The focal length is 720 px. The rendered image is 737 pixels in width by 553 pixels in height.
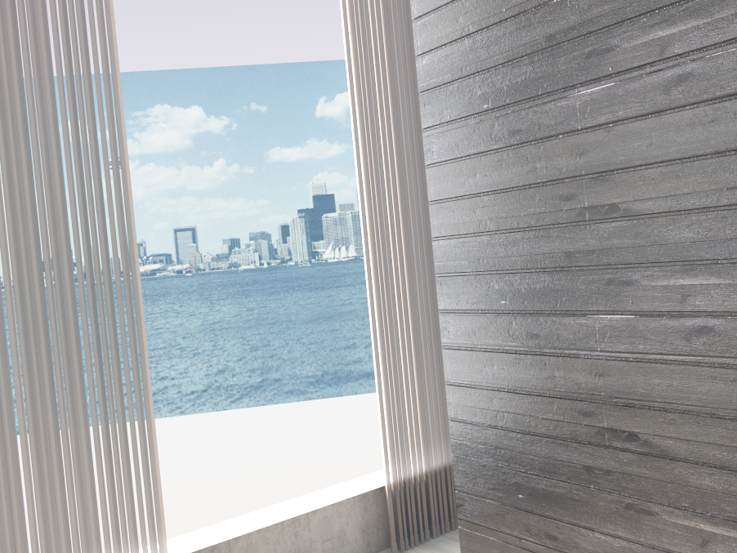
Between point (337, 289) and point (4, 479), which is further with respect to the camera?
point (337, 289)

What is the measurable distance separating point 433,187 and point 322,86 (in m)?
30.2

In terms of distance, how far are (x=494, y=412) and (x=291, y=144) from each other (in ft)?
98.2

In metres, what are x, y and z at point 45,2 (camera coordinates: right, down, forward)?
(-1.00, -0.85, 2.25)

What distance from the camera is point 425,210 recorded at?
311 cm

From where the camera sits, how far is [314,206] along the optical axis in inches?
1243

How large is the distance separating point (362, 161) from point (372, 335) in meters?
0.71

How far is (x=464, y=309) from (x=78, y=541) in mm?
1416

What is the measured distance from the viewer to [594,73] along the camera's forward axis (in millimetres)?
1942

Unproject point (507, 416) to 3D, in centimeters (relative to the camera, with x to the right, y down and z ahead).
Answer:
(44, 45, 231)

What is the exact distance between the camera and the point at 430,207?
2.51 metres

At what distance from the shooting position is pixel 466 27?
2.29 m

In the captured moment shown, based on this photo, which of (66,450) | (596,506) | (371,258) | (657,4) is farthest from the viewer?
(371,258)

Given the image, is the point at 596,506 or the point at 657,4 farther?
the point at 596,506

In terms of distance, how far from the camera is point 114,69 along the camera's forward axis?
7.64 ft

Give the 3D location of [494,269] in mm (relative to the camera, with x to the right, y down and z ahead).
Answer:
(401, -21, 2297)

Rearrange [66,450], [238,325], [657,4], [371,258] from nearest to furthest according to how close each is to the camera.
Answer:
[657,4]
[66,450]
[371,258]
[238,325]

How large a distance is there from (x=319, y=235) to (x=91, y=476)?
29489 mm

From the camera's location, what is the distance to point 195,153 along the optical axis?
101 feet

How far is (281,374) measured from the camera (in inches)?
1242

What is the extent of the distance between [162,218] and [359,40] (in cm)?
2922

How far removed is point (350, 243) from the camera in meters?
31.8

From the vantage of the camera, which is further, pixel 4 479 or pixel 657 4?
pixel 4 479
